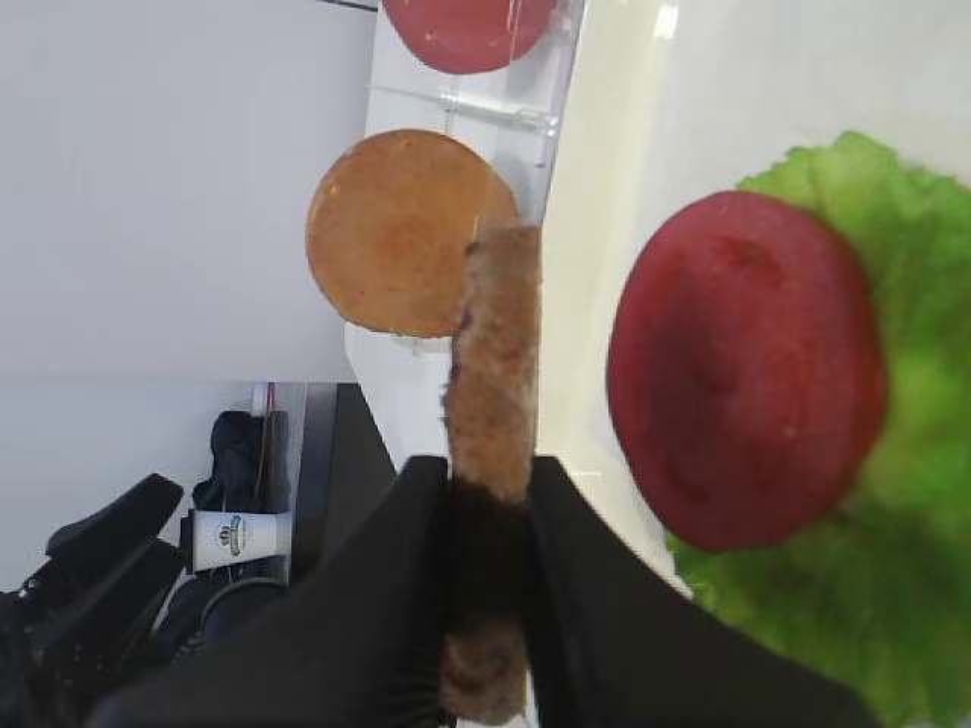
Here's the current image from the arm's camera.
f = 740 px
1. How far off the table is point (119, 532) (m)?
Approx. 0.168m.
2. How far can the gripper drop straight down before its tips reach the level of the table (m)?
Approx. 0.093m.
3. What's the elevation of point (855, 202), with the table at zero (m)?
Approx. 0.020m.
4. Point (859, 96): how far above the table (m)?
Approx. 0.000m.
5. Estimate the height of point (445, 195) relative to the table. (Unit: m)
Approx. 0.036m.
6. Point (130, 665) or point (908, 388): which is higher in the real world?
Point (130, 665).
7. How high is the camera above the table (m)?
Approx. 0.141m.
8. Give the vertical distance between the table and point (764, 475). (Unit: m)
Approx. 0.027m.
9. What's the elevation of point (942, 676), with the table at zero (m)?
Approx. 0.020m.
